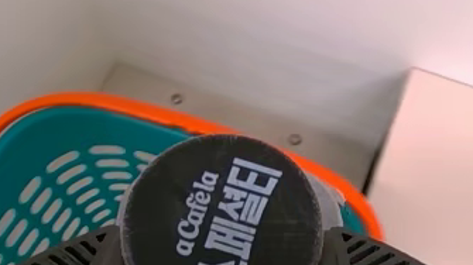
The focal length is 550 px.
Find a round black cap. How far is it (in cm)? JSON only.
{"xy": [222, 236], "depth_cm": 10.6}
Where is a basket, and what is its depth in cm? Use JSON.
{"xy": [45, 176], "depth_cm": 41.1}
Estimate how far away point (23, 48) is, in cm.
47.3
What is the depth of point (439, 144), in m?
0.434
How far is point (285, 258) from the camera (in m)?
0.104
